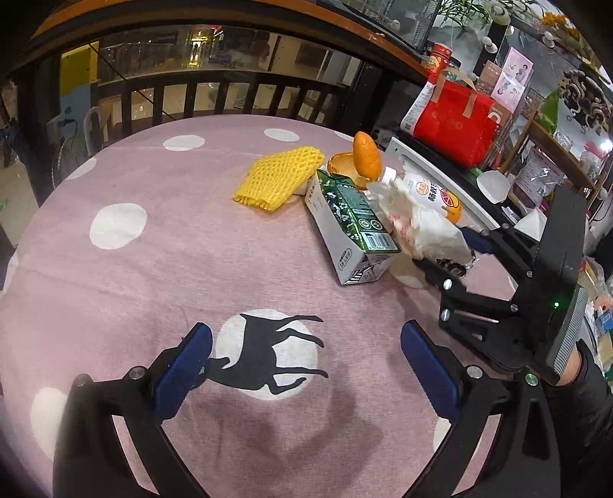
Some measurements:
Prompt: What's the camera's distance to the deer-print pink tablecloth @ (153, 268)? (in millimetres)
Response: ~165 millimetres.

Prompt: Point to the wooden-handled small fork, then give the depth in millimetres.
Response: Not in frame.

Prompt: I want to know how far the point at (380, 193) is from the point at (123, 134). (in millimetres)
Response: ~1030 millimetres.

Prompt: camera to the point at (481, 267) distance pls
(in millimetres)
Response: ~322 millimetres.

